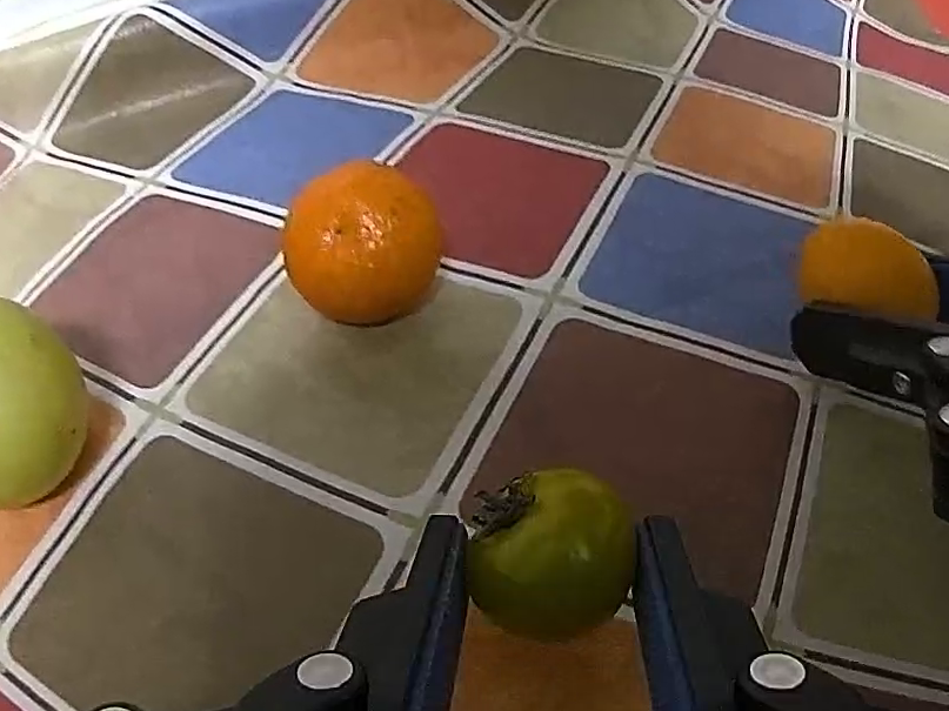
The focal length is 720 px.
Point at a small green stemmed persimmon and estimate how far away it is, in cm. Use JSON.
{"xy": [555, 551], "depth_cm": 10.7}
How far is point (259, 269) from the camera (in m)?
0.198
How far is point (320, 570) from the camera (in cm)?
14.1
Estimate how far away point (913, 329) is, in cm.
14.0
